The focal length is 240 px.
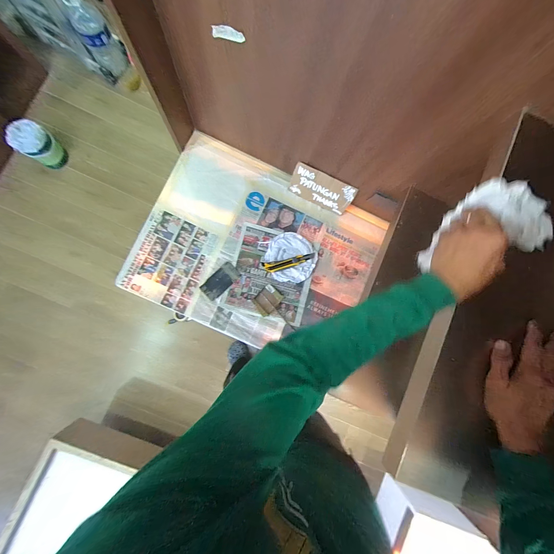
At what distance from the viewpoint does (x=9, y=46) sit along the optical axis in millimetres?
1457

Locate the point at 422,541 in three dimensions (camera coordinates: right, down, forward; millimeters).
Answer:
(771, 1398, 1294)

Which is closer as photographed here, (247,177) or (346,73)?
(346,73)

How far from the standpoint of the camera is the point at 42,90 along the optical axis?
1.672 m

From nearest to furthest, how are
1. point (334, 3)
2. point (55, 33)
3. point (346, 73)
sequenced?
point (334, 3)
point (346, 73)
point (55, 33)

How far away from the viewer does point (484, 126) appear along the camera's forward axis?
47.7 cm

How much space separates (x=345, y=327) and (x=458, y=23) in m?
0.478

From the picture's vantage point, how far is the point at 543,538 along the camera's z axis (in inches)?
11.64

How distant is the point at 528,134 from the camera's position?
1.432 ft

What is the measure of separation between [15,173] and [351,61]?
7.975ft

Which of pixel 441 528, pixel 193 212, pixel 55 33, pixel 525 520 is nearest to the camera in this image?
pixel 525 520

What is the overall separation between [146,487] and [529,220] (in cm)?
56.2

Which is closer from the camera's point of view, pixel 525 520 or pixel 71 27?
pixel 525 520

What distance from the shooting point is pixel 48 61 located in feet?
5.407

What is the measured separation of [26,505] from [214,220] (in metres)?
1.937

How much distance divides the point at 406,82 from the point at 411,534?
2012 mm

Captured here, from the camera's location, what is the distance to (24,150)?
153.4 cm

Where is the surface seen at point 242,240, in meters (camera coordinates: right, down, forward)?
(-0.131, -0.139, 0.921)

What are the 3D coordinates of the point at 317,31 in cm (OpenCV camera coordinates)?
(7.6, -46.2, 46.0)

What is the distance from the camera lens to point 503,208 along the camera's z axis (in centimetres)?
37.6

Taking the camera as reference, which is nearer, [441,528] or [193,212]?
[193,212]

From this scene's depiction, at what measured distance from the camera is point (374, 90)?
1.762 ft

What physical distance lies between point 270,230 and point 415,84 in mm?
569
